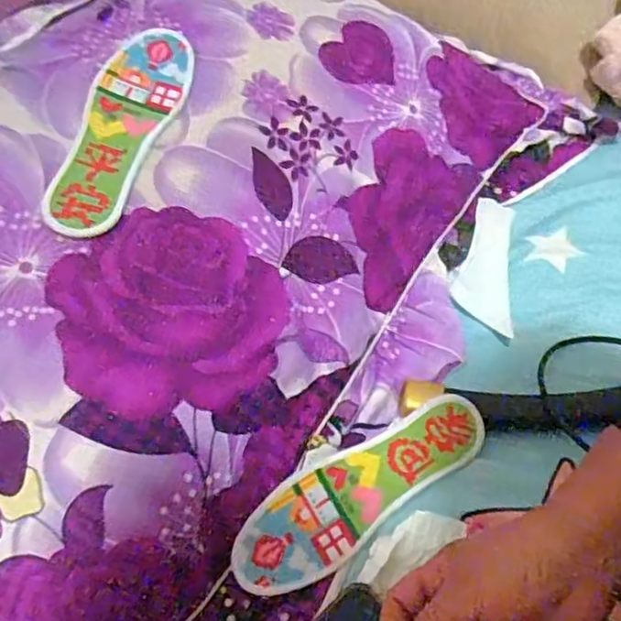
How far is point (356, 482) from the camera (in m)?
0.47
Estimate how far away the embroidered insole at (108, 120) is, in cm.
50.5
